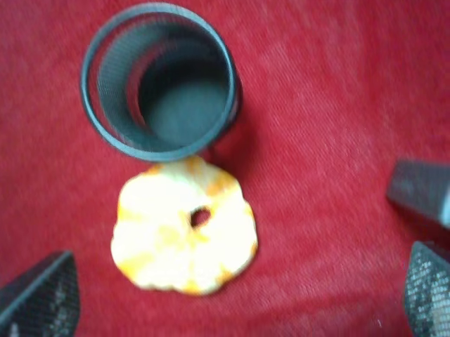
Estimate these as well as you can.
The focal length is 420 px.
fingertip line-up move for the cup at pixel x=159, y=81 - 50 mm to the left, 16 mm up.
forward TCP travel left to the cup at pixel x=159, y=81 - 213 mm.
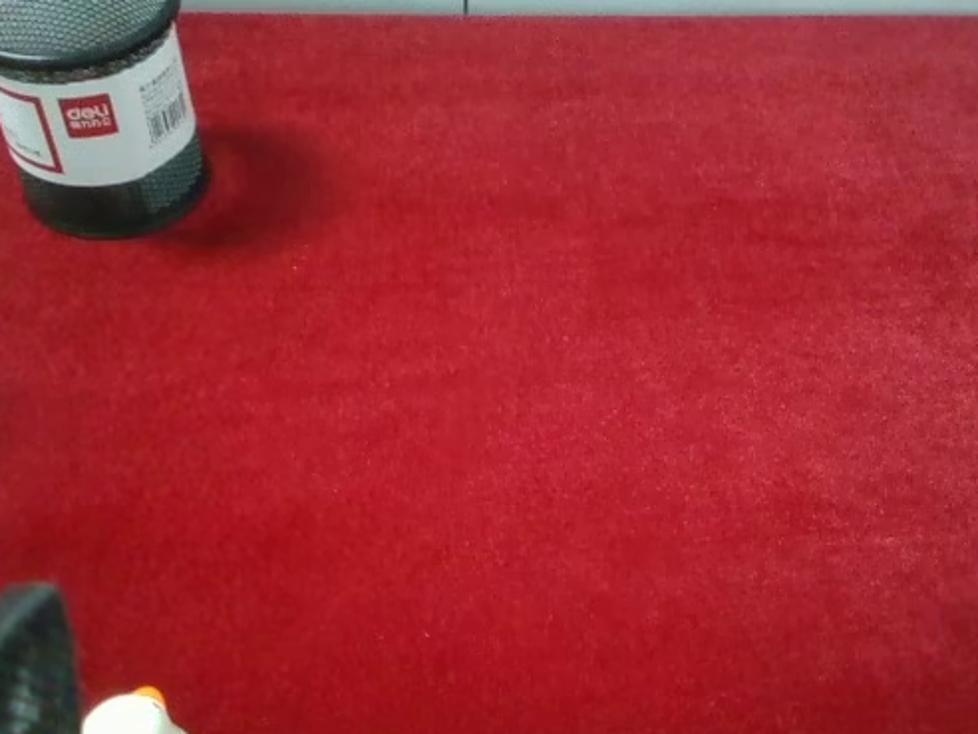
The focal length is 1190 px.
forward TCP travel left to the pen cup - 389 mm.
